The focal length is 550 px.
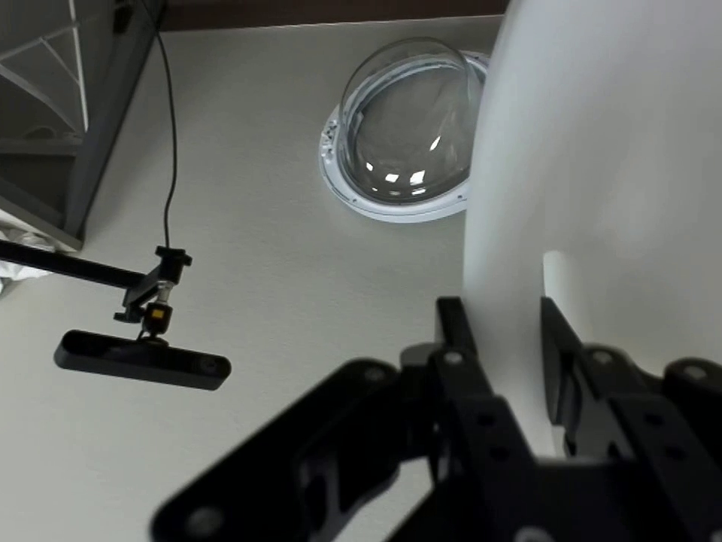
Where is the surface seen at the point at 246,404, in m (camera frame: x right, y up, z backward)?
(-0.258, -0.302, -1.263)

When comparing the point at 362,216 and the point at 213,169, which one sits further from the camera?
the point at 213,169

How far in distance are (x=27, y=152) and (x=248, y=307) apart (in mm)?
942

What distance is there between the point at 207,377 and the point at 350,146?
34.01 inches

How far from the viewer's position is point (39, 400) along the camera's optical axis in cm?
144.1

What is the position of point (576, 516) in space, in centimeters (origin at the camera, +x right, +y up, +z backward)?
(3.2, -3.7, -8.1)

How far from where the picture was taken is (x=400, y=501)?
1098mm

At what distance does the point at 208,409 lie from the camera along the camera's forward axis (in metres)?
1.29

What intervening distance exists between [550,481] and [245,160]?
1.52 m

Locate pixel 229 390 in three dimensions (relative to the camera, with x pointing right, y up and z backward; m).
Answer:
(-0.302, -0.274, -1.289)

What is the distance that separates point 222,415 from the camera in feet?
4.17

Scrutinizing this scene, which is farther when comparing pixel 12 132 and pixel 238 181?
pixel 12 132

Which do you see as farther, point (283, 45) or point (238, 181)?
point (283, 45)

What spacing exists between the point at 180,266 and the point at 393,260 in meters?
0.69

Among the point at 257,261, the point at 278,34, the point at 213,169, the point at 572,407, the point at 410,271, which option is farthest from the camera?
the point at 278,34

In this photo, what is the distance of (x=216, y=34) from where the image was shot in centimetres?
176.4

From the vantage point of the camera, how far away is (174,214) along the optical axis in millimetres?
1527

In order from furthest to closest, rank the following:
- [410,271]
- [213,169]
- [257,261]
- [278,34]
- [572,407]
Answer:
[278,34] → [213,169] → [257,261] → [410,271] → [572,407]

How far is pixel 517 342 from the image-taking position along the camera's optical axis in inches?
5.91

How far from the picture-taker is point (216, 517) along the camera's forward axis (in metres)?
0.08

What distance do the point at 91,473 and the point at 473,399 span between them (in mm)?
1444

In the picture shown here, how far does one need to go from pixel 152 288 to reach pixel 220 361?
13.6 centimetres

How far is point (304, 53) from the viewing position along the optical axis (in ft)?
5.32
